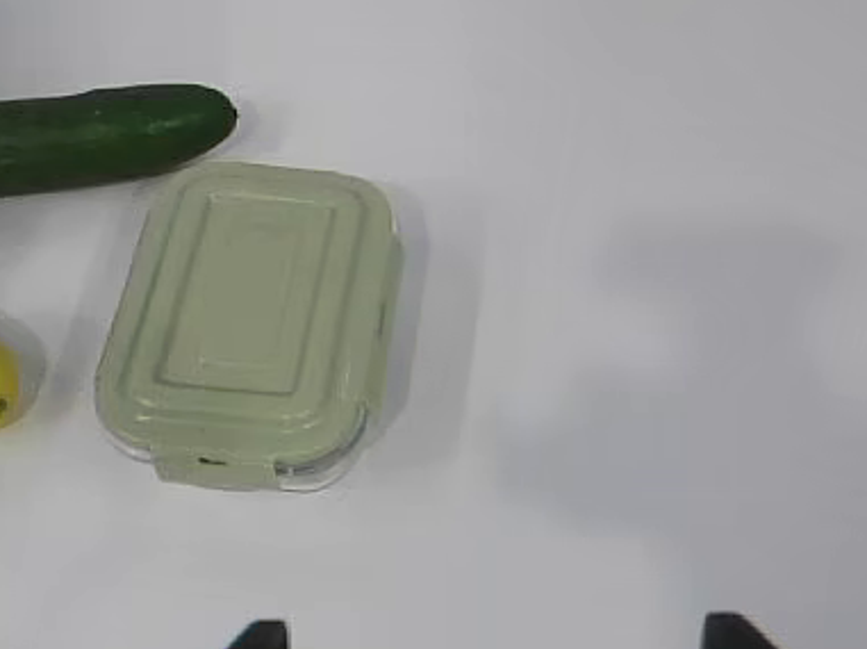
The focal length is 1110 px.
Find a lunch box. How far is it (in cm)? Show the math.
Position in the image: (251, 319)
Edges: (119, 309), (389, 346)
Span in pixels = sqrt((389 - 119)^2 + (346 - 309)^2) = 273 px
Real span: about 10.7 cm
Depth = focal length * real span / span in pixels = 1110 * 10.7 / 273 = 43.5 cm
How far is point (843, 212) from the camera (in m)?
0.546
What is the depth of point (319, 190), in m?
0.471
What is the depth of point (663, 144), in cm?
56.4
